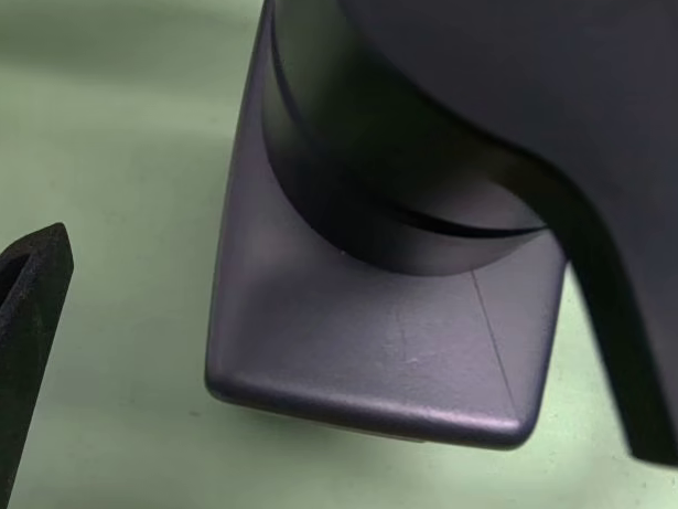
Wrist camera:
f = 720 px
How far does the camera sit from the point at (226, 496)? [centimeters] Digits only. 16
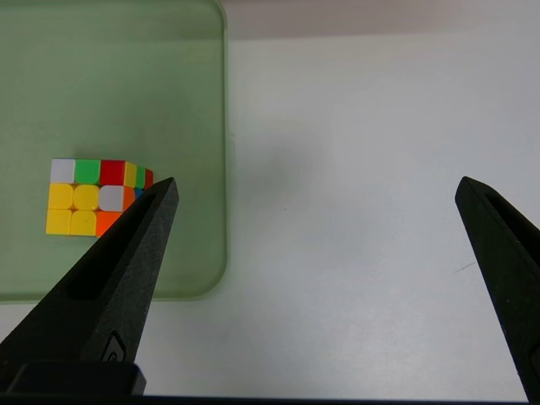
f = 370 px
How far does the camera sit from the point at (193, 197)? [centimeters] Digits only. 32
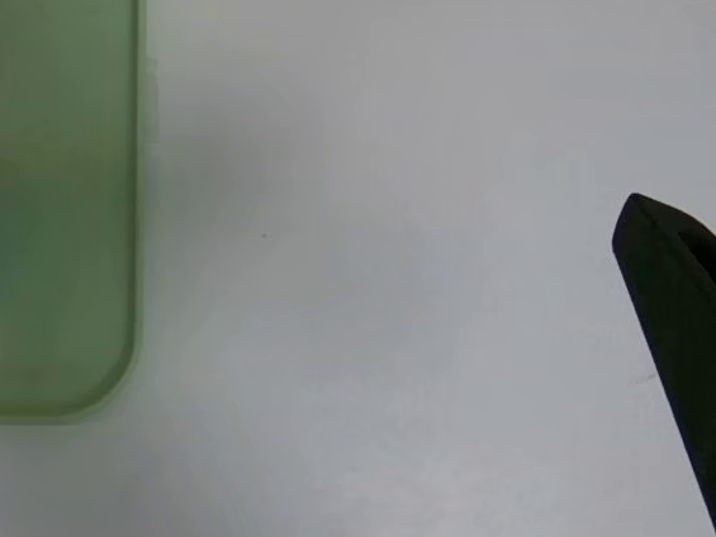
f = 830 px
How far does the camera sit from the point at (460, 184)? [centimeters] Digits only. 33
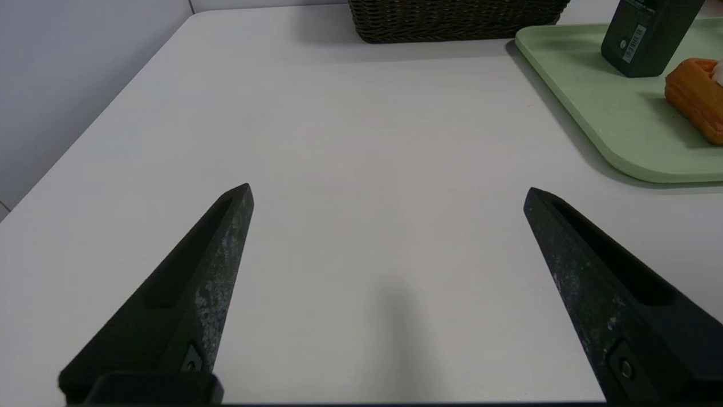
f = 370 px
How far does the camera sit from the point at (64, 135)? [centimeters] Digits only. 34
